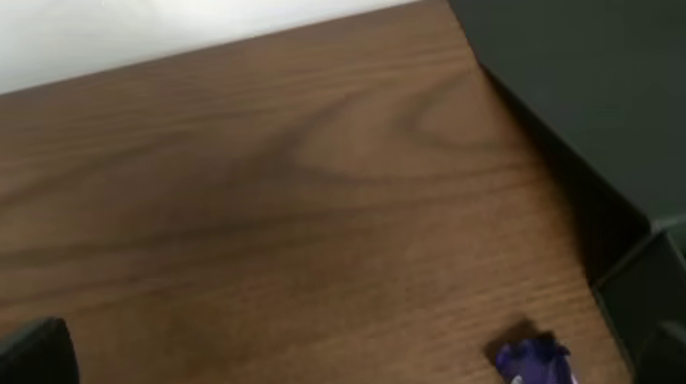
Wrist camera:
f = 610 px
Horizontally in the image, which side of the gripper is the blue Cadbury Dairy Milk bar on? Answer: right
Is the gripper's fingertip position past the blue Cadbury Dairy Milk bar after moving 400 millimetres forward? (yes/no) Answer: yes
